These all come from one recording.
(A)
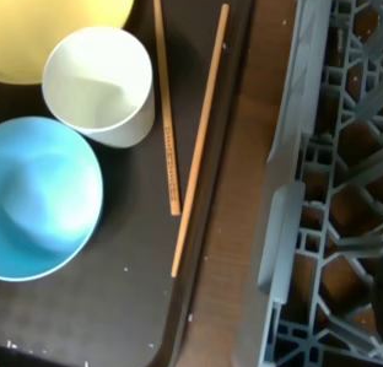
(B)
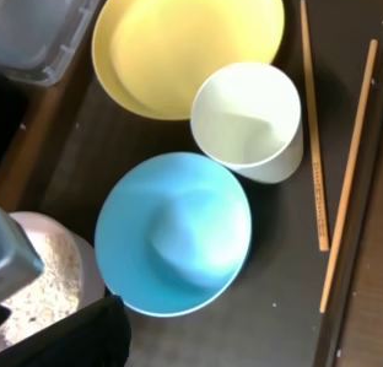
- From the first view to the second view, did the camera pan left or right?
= left
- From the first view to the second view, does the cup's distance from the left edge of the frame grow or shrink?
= grow
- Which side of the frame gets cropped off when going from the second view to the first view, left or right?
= left
